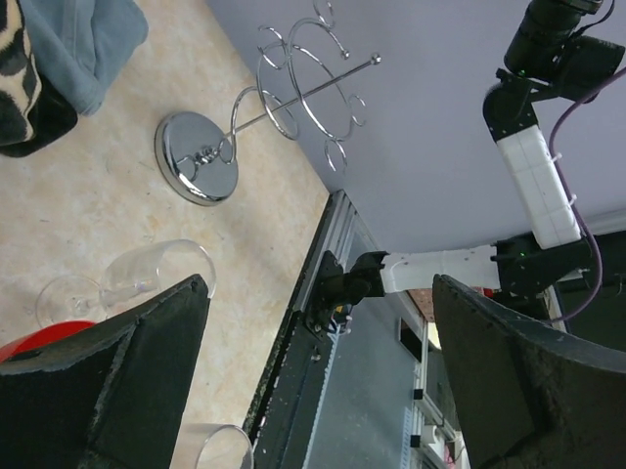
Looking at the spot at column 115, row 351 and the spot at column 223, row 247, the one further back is the spot at column 223, row 247.
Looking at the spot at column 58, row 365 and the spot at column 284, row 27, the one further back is the spot at column 284, row 27.
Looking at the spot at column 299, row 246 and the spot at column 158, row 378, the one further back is the spot at column 299, row 246.
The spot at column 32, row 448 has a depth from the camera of 2.5in.
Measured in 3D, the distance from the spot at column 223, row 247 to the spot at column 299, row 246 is 8.2in.
